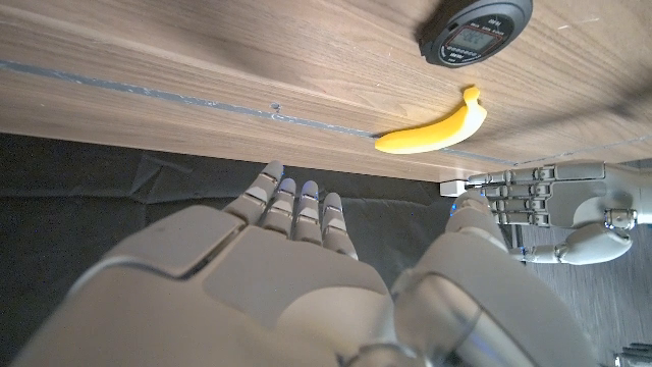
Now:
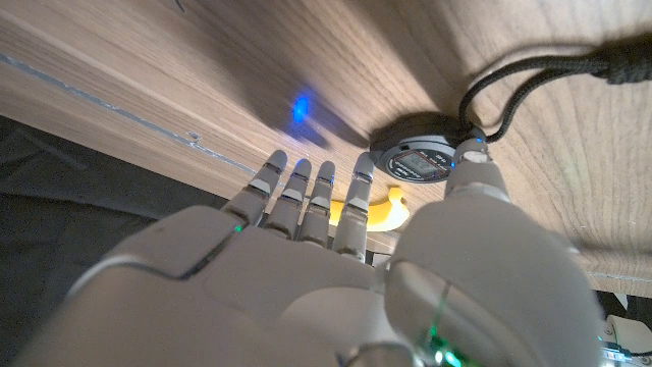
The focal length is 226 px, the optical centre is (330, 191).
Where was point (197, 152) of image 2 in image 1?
[275, 123]
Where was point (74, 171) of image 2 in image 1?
[186, 175]
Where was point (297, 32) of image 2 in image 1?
out of view
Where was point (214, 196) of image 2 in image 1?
[286, 167]
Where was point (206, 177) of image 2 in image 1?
[280, 149]
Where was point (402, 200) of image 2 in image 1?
[478, 101]
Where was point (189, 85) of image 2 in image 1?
[278, 52]
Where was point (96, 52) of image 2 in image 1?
[208, 53]
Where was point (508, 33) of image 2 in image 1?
out of view
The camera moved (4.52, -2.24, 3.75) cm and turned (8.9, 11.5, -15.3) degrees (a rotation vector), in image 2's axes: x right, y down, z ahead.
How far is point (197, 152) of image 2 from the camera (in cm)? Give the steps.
Same point in image 1: (275, 123)
Lens distortion: small
Corrected for the turn = (275, 123) rotated by (-8.9, -11.5, 15.3) degrees = (244, 138)
Shift in x = 244 − 197 = 47 px
Pixels from centre = 244 − 330 = -86 px
Depth = (focal length × move right − pixels from centre × move ahead) / shift = (226 × 4.52 − (-86) × 3.75) / 47 = (1021.52 − (-322.5)) / 47 = 1344.02 / 47 = 28.6 cm
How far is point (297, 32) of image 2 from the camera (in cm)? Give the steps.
Same point in image 1: out of view, so can't triangulate
Estimated depth ≈ 11.1 cm
